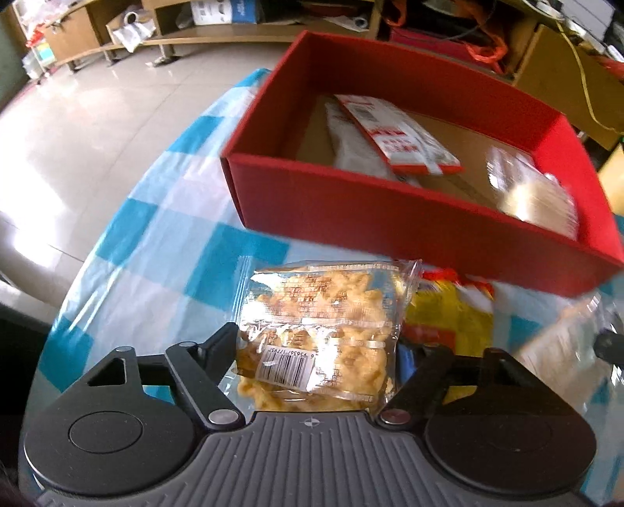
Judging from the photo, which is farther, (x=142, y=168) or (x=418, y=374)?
(x=142, y=168)

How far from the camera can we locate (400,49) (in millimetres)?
198

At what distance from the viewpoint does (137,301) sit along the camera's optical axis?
16.9 centimetres

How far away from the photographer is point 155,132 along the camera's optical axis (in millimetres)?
611

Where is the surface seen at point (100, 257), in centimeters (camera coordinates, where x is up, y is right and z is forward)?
(0.5, -16.2, 18.2)

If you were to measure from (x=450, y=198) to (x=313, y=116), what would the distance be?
0.540 feet

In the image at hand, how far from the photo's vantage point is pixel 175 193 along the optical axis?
0.20m

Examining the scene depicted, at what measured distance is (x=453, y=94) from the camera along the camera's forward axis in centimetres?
22.1

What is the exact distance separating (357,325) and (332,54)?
0.24m

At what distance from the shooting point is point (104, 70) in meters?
0.81

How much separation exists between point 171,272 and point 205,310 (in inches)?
1.48

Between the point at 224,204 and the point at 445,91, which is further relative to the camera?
the point at 445,91

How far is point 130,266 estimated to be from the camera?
17.9 cm

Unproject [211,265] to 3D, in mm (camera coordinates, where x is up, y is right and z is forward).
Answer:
(-1, -64, 180)

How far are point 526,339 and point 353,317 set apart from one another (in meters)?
0.14

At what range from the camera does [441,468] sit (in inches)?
1.67

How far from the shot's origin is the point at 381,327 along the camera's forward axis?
0.12 meters

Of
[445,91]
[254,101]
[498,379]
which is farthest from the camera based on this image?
[445,91]

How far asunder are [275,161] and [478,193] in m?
0.18

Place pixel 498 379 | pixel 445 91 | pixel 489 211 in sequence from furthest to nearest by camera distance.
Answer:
pixel 445 91, pixel 489 211, pixel 498 379

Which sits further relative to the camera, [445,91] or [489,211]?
[445,91]

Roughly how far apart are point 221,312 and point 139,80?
102.5 centimetres

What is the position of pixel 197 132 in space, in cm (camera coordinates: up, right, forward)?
(12.0, -10.5, 23.4)
